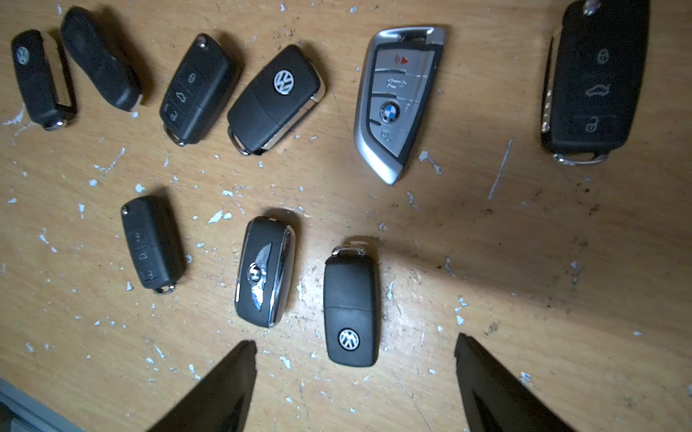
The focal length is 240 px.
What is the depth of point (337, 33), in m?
0.147
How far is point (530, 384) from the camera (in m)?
0.139
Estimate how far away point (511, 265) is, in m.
0.136
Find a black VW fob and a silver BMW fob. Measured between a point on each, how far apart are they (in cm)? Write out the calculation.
Black VW fob: pixel (350, 310), depth ≈ 14.1 cm
Silver BMW fob: pixel (396, 101), depth ≈ 12.9 cm
Gap across the image ≈ 11.1 cm
Depth gap = 14.1 - 12.9 = 1.2 cm
Straight-line distance = sqrt(gap across the image^2 + depth gap^2) = sqrt(11.1^2 + 1.2^2) = 11.2 cm
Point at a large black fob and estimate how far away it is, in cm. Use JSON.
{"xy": [595, 78], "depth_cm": 10.9}
